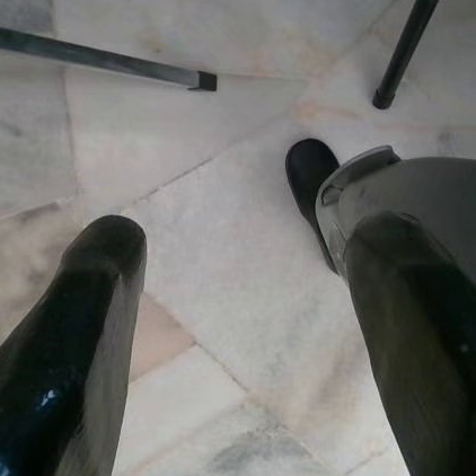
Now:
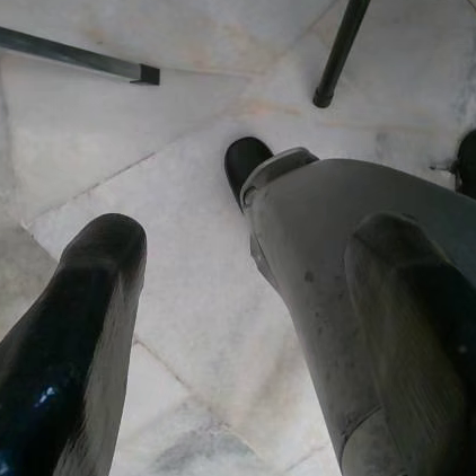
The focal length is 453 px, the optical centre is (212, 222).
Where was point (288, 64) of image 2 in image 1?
[346, 66]
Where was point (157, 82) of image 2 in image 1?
[214, 89]
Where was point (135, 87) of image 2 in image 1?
[193, 94]
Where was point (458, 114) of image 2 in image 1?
out of view
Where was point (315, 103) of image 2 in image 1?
[375, 104]
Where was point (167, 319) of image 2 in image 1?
[225, 322]
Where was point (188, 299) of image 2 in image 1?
[246, 302]
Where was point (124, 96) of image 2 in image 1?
[182, 102]
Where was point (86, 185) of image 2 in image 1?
[145, 190]
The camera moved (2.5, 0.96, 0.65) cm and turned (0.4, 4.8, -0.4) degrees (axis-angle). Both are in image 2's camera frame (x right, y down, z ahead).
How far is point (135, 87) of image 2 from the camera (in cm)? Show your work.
Match in image 1: (193, 94)
Lens distortion: small
Without the rotation = (193, 94) rotated by (-0.4, -4.8, 0.4) degrees = (156, 96)
Parallax in x = 156 - 135 = 21 px
Pixels from centre = 156 - 212 = -56 px
Depth = (focal length * move right - pixels from centre * move ahead) / parallax = (453 * 2.5 - (-56) * 0.65) / 21 = (1132.5 - (-36.4)) / 21 = 1168.9 / 21 = 55.7 cm
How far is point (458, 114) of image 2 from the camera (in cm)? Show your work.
Match in image 1: out of view, so can't triangulate
Depth by eye ~ 56.5 cm
